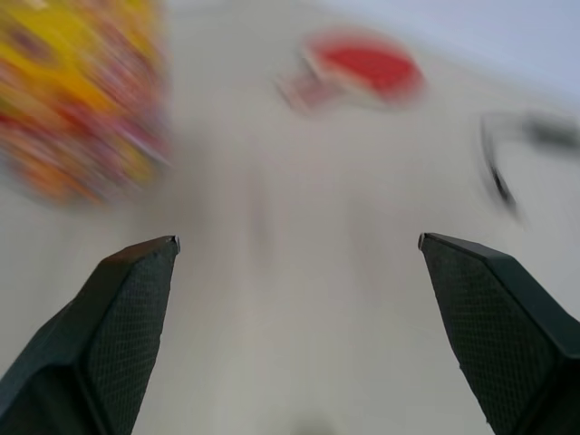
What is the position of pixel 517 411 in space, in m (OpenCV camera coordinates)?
(0.042, 0.035, 0.064)

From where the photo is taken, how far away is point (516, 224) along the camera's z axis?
32.2 cm

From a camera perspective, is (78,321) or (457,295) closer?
(78,321)

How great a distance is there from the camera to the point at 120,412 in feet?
0.22

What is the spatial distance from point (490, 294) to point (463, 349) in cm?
1.8

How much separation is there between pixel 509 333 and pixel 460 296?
0.057 feet

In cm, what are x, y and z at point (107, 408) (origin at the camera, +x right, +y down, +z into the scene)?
(-3.1, 3.3, 6.2)

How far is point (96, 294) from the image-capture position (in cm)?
6.6

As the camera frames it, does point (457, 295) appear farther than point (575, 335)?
Yes

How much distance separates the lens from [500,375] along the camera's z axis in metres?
0.07

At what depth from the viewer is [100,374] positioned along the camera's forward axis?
2.35 inches

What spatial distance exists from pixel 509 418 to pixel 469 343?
16mm

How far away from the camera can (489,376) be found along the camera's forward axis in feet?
0.23

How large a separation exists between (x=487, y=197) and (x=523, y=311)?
32.3cm

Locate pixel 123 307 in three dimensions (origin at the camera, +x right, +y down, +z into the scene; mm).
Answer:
(-31, 17, 67)

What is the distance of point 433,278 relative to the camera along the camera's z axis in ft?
0.32

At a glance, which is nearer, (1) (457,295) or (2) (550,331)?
(2) (550,331)

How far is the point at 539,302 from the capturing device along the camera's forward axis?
64mm

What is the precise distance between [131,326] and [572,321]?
0.264 ft

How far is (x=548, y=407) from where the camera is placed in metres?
0.06
